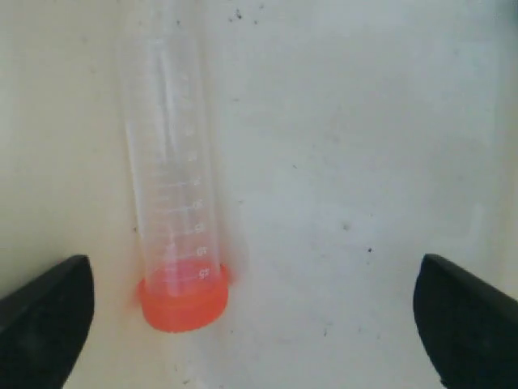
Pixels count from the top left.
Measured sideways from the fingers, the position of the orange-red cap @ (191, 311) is 2.1 cm left.
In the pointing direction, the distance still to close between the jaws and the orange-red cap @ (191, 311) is 0.8 cm.
